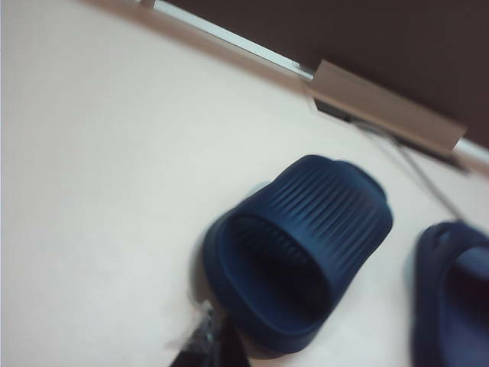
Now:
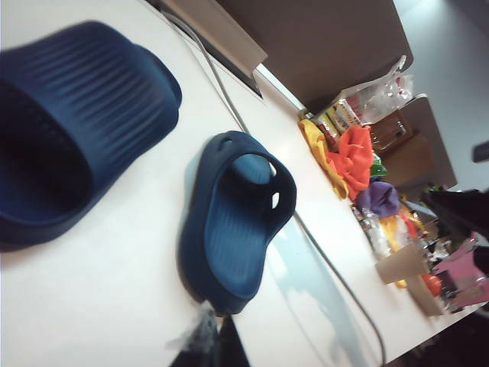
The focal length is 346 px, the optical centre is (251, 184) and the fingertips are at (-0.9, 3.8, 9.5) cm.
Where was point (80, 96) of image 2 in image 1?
[312, 220]
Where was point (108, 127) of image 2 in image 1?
[336, 242]
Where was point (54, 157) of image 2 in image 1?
[298, 273]
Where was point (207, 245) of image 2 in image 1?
[445, 354]
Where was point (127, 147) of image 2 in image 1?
[353, 258]
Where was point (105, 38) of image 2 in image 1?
[323, 167]
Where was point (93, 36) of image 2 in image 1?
[313, 168]
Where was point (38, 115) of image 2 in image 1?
[286, 241]
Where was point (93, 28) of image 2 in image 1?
[312, 162]
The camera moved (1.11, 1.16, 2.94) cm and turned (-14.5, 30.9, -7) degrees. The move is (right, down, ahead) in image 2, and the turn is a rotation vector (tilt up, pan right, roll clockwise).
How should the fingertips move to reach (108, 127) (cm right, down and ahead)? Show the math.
In image 1: (336, 242)
Lens distortion: small
Without the rotation = (336, 242) rotated by (14.5, -30.9, 7) degrees = (142, 150)
Parallax in x = 142 - 108 = 34 px
Pixels from centre = 142 - 251 = -109 px
Depth = (focal length * move right - pixels from centre * move ahead) / parallax = (346 * 1.11 - (-109) * 2.94) / 34 = (384.06 - (-320.46)) / 34 = 704.52 / 34 = 20.7 cm
Right of the camera = (x - centre x) * depth / focal length = (108 - 251) * 20.7 / 346 = -8.6 cm
Down from the camera = (y - centre y) * depth / focal length = (127 - 184) * 20.7 / 346 = -3.4 cm
From the fingertips = (right, down, depth) - fingertips = (-8.6, -3.4, 20.7) - (-0.9, 3.8, 9.5) = (-7.7, -7.2, 11.2) cm
Between the fingers? no
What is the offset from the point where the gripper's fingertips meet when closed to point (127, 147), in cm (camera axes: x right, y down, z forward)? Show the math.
In image 1: (353, 258)
Lens distortion: small
Without the rotation = (353, 258) rotated by (14.5, -30.9, 7) degrees = (157, 167)
Parallax in x = 157 - 127 = 30 px
Pixels from centre = 157 - 251 = -94 px
Depth = (focal length * move right - pixels from centre * move ahead) / parallax = (346 * 1.11 - (-94) * 2.94) / 30 = (384.06 - (-276.36)) / 30 = 660.42 / 30 = 22.0 cm
Right of the camera = (x - centre x) * depth / focal length = (127 - 251) * 22.0 / 346 = -7.9 cm
Down from the camera = (y - centre y) * depth / focal length = (147 - 184) * 22.0 / 346 = -2.4 cm
From the fingertips = (right, down, depth) - fingertips = (-7.9, -2.4, 22.0) - (-0.9, 3.8, 9.5) = (-7.0, -6.2, 12.5) cm
Between the fingers? no
